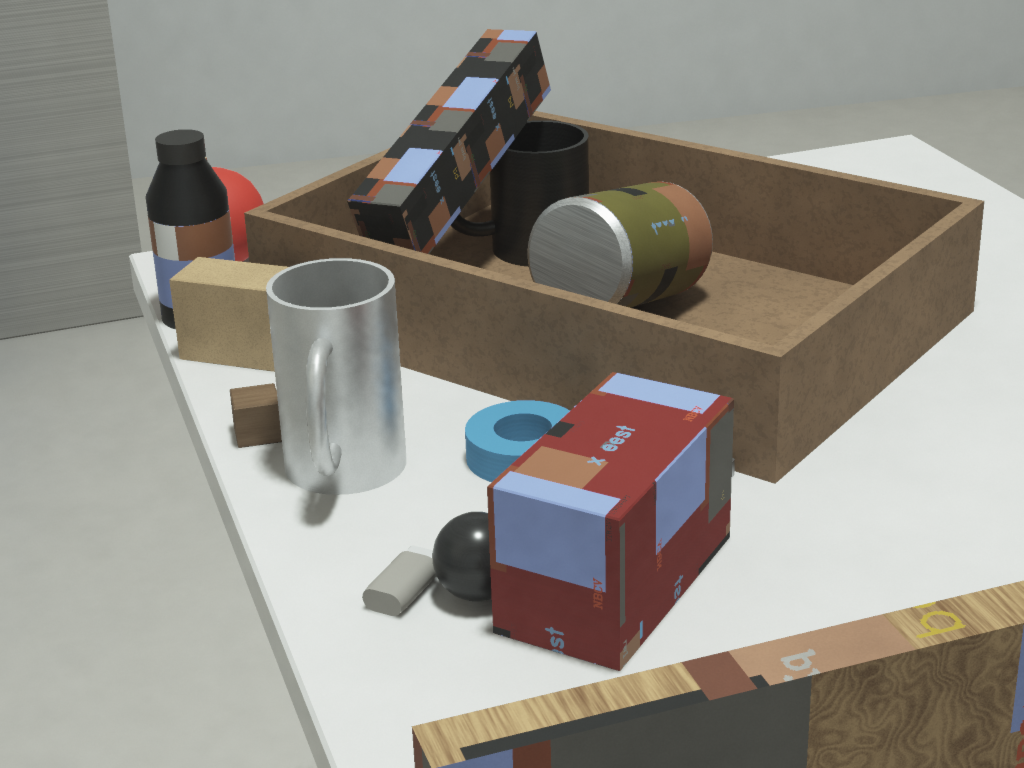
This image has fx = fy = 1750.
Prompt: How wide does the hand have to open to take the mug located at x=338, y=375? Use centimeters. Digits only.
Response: 6.5

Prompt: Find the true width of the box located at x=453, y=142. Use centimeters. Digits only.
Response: 6.0

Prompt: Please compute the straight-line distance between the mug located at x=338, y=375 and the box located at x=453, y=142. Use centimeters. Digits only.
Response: 25.2

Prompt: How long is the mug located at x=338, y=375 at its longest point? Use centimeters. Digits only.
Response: 12.6

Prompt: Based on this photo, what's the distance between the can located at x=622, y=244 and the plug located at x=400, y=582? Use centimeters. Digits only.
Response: 29.0

